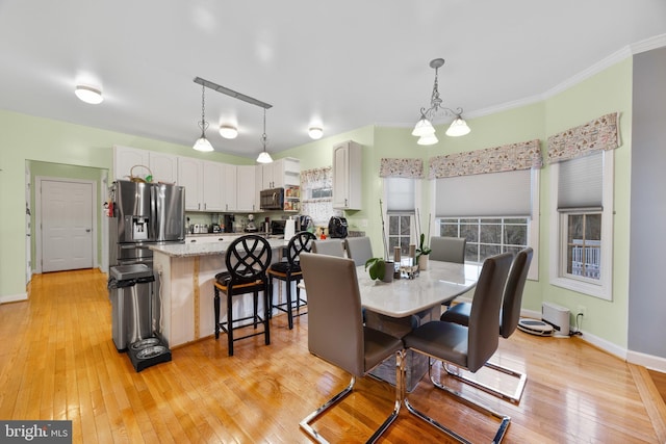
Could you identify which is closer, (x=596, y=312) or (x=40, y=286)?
(x=596, y=312)

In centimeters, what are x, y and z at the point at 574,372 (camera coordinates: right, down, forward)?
(188, 117, 205)

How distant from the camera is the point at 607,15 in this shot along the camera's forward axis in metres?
1.85

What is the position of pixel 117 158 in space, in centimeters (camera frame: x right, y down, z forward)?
(-324, -95, 396)

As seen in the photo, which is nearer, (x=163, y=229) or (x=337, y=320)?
(x=337, y=320)

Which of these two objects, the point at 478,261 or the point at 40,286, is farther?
the point at 40,286

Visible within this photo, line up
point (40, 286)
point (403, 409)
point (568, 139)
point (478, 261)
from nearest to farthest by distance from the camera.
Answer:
point (403, 409) < point (568, 139) < point (478, 261) < point (40, 286)

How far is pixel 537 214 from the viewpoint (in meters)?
3.04

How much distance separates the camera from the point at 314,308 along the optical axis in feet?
4.93

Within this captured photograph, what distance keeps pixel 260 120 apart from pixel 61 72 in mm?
2002

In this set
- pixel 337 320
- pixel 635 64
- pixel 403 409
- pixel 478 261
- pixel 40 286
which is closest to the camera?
pixel 337 320

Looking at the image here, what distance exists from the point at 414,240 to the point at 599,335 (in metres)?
2.12

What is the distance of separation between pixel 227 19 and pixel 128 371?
2732 millimetres

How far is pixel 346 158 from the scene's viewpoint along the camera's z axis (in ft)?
12.6

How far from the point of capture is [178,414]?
1.61m

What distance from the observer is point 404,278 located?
1972 mm

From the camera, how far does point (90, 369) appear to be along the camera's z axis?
205cm

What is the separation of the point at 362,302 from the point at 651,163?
8.82 feet

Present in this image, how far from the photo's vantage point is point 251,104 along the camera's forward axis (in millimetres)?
3268

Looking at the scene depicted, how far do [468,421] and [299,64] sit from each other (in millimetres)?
2996

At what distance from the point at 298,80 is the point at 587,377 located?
3.55 meters

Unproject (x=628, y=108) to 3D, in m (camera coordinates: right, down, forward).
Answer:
(2.50, -0.96, 2.24)

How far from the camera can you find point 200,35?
6.72 feet
